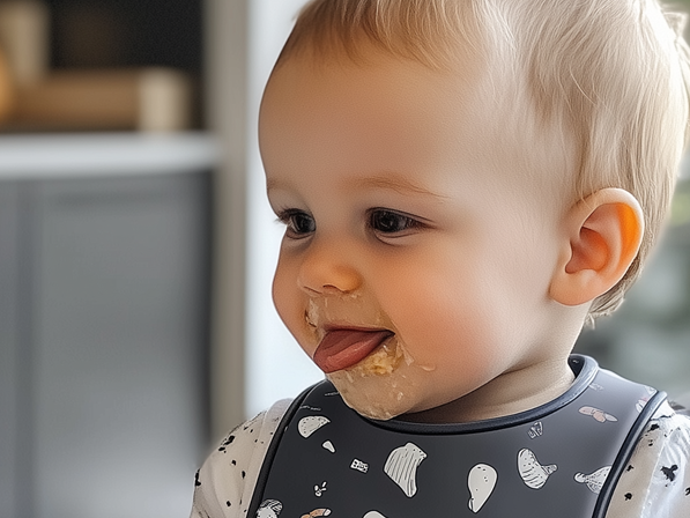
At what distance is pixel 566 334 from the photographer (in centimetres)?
82

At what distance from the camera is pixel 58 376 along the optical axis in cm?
235

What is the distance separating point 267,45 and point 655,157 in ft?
6.18

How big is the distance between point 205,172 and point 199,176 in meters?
0.02

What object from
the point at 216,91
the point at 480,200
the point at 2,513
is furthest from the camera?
the point at 216,91

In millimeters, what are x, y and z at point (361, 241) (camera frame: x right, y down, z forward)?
(10, -11, 748)

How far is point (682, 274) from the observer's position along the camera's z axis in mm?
2768

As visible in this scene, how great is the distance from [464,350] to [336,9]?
0.74 ft

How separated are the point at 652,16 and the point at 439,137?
0.18m

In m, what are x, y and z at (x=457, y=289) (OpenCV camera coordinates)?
(0.07, 0.02, 0.74)

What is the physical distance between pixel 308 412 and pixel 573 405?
0.19 meters

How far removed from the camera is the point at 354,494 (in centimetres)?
82

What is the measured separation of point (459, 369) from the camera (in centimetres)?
75

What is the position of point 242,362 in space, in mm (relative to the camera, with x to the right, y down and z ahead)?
(-227, 228, 2680)

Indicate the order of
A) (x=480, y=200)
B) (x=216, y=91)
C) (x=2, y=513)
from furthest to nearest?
1. (x=216, y=91)
2. (x=2, y=513)
3. (x=480, y=200)

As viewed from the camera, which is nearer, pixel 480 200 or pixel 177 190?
pixel 480 200

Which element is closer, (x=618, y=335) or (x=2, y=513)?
(x=2, y=513)

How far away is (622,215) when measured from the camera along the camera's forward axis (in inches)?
30.3

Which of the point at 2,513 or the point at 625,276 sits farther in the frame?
the point at 2,513

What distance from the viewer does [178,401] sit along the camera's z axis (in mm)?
2640

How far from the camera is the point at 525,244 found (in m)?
0.75

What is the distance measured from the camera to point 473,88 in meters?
0.73

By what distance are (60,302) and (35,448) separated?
282 mm
